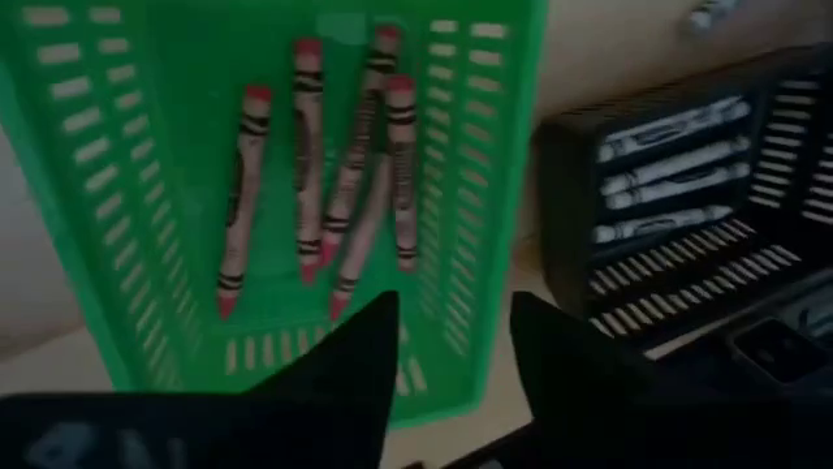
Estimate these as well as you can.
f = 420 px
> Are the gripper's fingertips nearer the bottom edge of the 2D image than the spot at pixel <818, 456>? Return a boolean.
false
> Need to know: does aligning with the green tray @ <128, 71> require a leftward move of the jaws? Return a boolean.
true
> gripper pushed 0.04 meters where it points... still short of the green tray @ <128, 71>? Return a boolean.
false
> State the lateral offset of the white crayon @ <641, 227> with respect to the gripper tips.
right 103 millimeters
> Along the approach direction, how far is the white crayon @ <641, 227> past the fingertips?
107 millimeters
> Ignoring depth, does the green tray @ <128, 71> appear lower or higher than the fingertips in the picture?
higher
